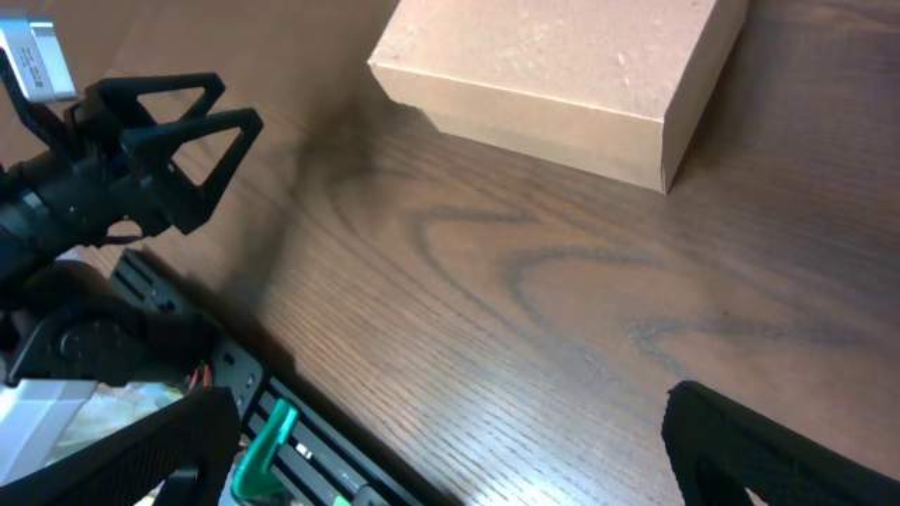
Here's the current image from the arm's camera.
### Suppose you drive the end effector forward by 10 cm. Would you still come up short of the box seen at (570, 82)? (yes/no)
Yes

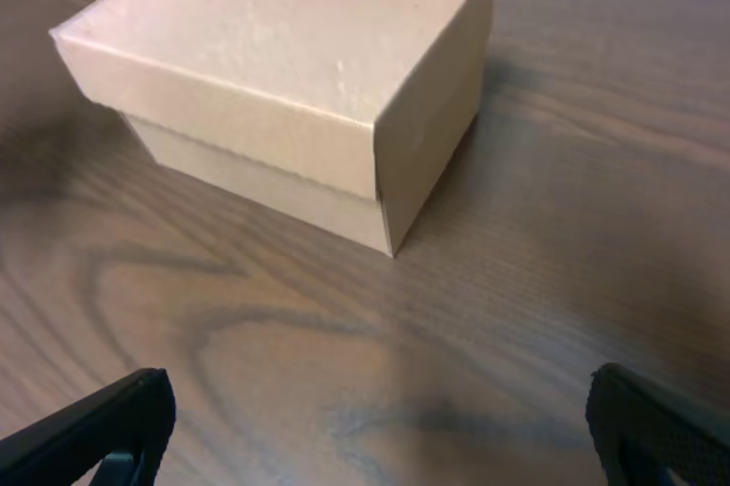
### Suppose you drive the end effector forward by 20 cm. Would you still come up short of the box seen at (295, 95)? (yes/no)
No

